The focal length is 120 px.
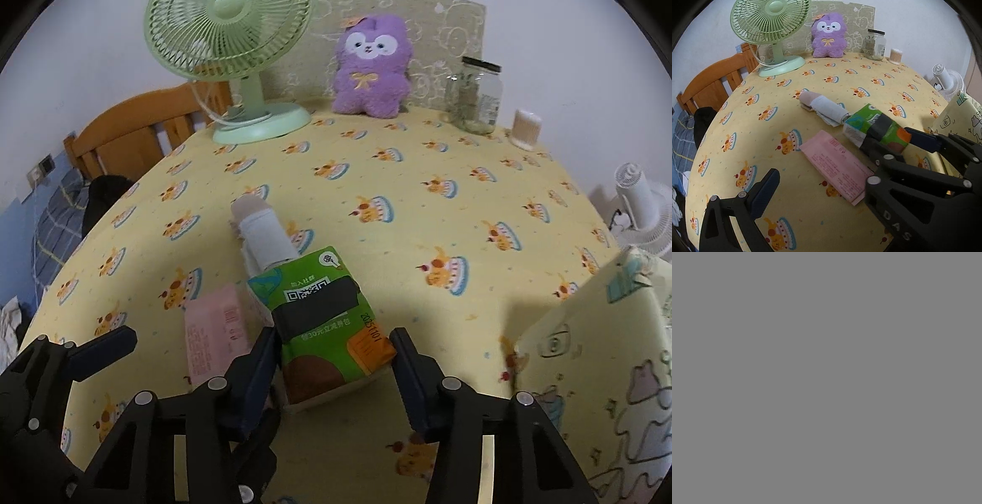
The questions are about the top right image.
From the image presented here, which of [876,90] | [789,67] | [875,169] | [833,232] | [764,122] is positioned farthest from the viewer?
[789,67]

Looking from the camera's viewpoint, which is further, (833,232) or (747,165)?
(747,165)

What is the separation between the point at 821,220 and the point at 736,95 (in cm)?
35.7

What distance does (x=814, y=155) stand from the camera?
128mm

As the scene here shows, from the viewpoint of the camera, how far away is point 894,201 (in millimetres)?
43

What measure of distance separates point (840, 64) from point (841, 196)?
36.5 centimetres

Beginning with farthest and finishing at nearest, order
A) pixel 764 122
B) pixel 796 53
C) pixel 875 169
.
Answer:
pixel 796 53 > pixel 764 122 > pixel 875 169

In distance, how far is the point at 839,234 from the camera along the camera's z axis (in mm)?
83

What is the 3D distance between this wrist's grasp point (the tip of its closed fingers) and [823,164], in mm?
11

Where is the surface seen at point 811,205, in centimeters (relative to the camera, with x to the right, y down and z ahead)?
(-1.7, 6.9, 10.3)

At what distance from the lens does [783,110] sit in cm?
19.3

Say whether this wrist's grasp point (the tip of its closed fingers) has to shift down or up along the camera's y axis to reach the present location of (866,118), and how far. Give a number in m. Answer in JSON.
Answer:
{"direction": "up", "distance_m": 0.054}

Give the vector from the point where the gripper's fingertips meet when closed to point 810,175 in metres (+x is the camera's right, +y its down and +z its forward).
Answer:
(-0.019, 0.008, -0.007)

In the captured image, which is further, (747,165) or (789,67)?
(789,67)

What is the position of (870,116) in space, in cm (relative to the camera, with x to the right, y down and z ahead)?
(4.8, -2.2, 13.1)

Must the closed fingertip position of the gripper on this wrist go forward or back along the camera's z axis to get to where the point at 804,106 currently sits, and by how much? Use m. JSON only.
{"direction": "forward", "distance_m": 0.061}

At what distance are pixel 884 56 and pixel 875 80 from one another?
1.255ft

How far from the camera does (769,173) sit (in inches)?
3.69

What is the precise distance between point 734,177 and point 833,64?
1.262 feet

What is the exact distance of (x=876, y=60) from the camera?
15.69 inches

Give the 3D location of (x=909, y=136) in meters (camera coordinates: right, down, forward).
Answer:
(0.094, 0.001, 0.116)

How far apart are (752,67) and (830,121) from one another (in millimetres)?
555

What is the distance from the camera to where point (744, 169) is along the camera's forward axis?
124mm

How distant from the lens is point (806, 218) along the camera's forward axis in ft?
0.310

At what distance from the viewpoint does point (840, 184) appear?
0.359 feet

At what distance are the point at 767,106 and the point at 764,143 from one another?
0.292 ft

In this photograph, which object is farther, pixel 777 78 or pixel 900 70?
pixel 900 70
